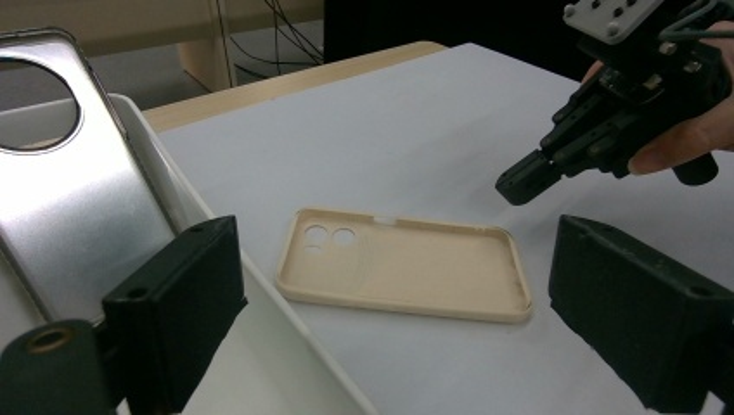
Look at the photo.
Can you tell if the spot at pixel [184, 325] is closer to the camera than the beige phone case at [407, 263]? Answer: yes
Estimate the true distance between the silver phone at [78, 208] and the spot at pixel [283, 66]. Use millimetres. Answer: 2099 millimetres
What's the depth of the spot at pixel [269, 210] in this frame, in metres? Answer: 0.300 metres
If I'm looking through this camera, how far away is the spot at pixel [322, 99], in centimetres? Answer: 45.9 centimetres
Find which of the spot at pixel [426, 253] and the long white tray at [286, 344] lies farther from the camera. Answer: the spot at pixel [426, 253]
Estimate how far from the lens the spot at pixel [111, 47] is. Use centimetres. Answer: 139.9 centimetres
